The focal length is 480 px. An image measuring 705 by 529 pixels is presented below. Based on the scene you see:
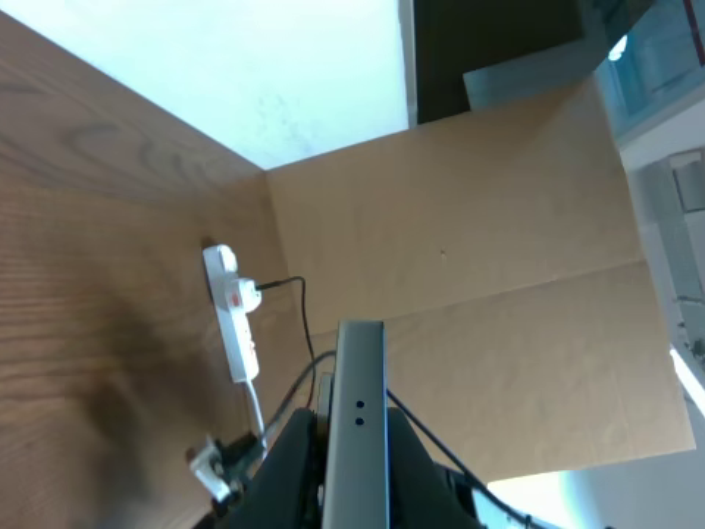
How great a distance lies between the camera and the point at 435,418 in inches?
42.86

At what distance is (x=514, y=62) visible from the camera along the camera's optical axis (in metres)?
1.069

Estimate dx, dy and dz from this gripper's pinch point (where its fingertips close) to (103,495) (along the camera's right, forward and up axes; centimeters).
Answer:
(-21.4, 31.3, -16.7)

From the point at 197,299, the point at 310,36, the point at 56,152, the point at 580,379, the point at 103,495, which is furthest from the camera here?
the point at 580,379

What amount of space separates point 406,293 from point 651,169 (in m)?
2.789

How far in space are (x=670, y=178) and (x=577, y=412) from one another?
2585 mm

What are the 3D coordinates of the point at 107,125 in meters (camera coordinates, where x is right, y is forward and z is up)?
(-0.286, 0.553, 0.162)

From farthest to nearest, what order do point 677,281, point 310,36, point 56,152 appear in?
point 677,281 > point 310,36 > point 56,152

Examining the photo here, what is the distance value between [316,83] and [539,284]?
2.141 feet

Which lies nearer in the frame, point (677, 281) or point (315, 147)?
point (315, 147)

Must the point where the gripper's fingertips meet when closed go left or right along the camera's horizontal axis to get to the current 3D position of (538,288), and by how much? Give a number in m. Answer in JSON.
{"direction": "right", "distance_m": 0.412}

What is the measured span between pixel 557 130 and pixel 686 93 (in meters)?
1.428

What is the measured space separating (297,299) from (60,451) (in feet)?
2.629

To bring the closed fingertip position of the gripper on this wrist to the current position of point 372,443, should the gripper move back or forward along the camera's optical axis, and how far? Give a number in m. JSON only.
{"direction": "back", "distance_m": 0.018}

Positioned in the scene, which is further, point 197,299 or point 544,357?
point 544,357

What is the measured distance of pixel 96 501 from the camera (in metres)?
0.399

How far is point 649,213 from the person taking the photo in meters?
3.161

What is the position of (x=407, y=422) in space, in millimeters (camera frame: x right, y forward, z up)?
(10, 89, -30)

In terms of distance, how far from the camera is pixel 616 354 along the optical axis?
1018mm

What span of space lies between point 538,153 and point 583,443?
63.7 cm

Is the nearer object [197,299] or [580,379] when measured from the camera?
[197,299]

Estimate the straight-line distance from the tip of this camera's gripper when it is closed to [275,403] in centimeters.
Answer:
81.1

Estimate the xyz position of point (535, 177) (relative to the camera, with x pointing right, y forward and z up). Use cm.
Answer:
(40.4, 105.5, 19.3)

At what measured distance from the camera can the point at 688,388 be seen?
280.9 centimetres

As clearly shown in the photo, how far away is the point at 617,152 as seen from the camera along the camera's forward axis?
1018mm

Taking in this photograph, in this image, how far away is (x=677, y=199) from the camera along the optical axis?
2.892m

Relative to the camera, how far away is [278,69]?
26.25 inches
